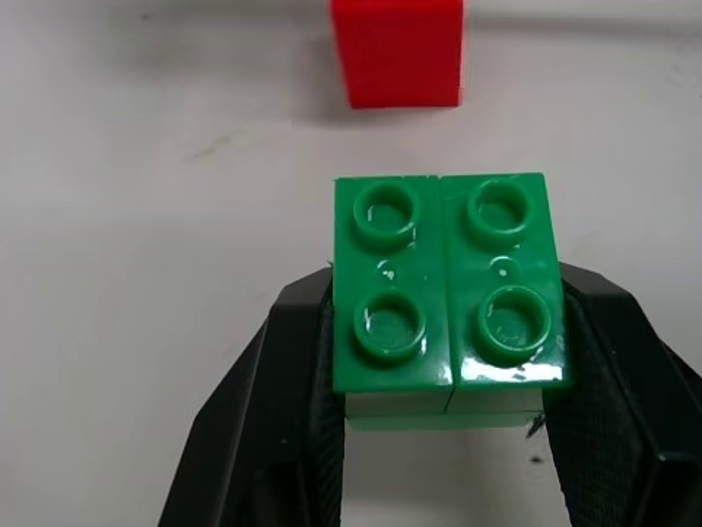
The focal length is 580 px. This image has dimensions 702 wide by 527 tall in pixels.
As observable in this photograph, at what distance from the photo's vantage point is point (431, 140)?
0.143 m

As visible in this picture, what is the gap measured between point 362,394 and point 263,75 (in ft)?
0.354

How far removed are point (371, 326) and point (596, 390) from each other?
0.097 feet

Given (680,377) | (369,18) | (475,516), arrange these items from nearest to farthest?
(680,377)
(475,516)
(369,18)

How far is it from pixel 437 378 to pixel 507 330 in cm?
1.2

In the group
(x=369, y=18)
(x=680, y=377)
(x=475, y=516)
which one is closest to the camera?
(x=680, y=377)

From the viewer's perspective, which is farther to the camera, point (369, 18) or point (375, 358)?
point (369, 18)

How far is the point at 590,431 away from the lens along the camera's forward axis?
7.1 cm

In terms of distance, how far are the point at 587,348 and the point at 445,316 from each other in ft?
0.061

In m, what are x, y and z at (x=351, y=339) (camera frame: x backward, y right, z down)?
(-0.078, 0.000, 0.010)

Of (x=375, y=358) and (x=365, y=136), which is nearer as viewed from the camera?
(x=375, y=358)

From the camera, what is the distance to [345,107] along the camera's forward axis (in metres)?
0.149

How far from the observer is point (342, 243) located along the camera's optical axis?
0.084 meters

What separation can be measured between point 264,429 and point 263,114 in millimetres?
105

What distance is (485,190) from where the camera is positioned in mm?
84

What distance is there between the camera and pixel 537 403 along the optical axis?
0.082m

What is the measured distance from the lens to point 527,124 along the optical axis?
0.142 meters

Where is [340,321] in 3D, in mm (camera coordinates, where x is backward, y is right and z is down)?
(-79, -1, 8)

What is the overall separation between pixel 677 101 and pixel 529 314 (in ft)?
0.322

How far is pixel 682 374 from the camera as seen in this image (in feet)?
0.210

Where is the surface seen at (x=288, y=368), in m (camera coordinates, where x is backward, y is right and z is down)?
(-0.069, -0.007, 0.012)

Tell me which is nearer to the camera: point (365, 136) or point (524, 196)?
point (524, 196)

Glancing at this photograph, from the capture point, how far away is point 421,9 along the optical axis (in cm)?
12.1
